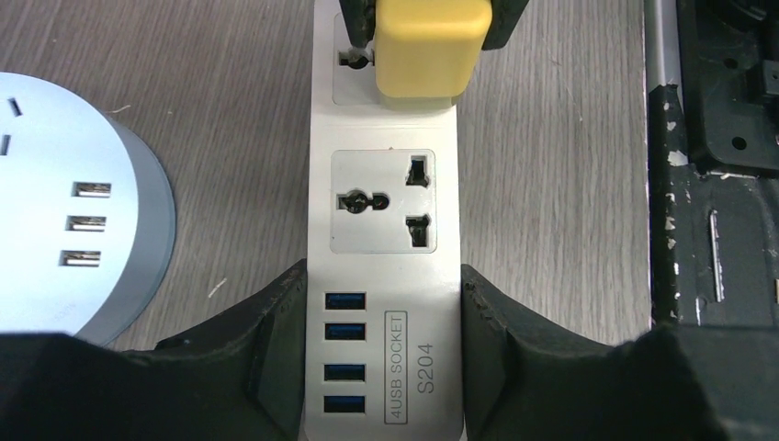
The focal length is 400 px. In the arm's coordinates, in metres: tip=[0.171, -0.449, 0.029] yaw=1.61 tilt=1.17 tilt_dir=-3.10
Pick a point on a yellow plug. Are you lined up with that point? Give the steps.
Yellow plug: at (431, 31)
Spot straight below the gripper: (382, 270)
Error right in the picture ≈ 0.012 m
Error up in the picture ≈ 0.039 m
Picture right, in the arm's axes = (cos(yaw), sin(yaw)) = (cos(1.61), sin(1.61)) = (-0.039, 0.999)
Picture up, in the arm's axes = (-sin(yaw), cos(yaw)) = (-0.999, -0.039)
Move = error right · picture right + error up · picture up = 0.012 · (-0.039, 0.999) + 0.039 · (-0.999, -0.039) = (-0.039, 0.010) m
Goal = tip + move = (0.171, -0.449) + (-0.039, 0.010) = (0.132, -0.439) m
Length of the move = √((-0.039)² + 0.010²) = 0.040 m
Lined up (within 0.02 m)? 0.040 ≥ 0.02, so no
